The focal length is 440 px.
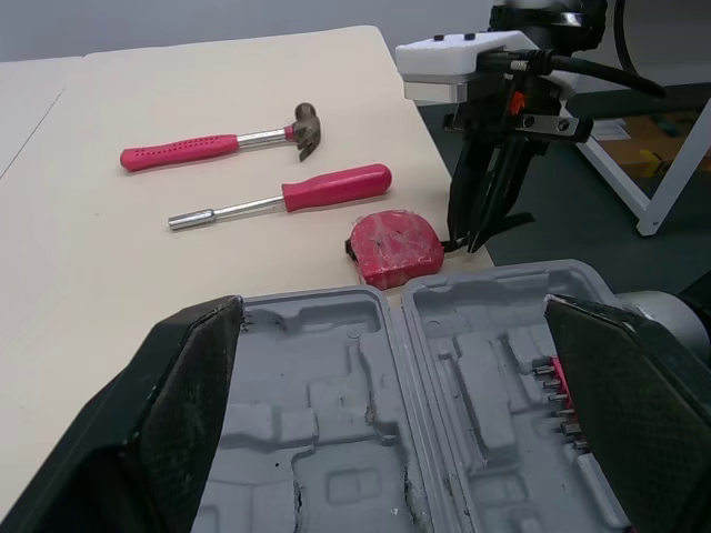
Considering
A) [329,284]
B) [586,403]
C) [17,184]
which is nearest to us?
[586,403]

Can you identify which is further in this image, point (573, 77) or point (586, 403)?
point (573, 77)

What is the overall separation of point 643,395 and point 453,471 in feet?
0.448

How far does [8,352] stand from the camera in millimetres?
255

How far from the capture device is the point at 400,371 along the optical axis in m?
0.218

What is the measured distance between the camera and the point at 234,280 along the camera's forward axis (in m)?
0.288

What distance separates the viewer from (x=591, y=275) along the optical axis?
0.247 meters

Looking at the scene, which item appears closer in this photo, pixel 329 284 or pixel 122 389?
pixel 122 389

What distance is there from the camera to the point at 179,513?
2.55 inches

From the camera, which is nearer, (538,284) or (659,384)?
(659,384)

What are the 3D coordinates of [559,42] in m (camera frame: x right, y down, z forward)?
(0.108, -0.121, 0.234)

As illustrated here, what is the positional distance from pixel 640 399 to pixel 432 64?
180 mm

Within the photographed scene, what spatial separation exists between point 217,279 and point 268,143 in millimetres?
163

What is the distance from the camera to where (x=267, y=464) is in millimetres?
200

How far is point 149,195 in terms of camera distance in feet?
1.167

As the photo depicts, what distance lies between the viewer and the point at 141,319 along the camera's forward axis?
26.9 cm

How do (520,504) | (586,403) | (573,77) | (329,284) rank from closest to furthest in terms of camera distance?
(586,403)
(520,504)
(573,77)
(329,284)

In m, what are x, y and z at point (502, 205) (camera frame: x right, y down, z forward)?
(0.086, -0.036, 0.262)

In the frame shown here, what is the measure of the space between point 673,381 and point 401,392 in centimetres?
15.6

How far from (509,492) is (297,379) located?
4.50 inches

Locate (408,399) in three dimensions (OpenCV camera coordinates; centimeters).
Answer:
(2.3, 6.3, 20.8)

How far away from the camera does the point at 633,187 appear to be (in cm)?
135.2

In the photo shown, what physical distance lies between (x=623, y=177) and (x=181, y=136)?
4.657ft
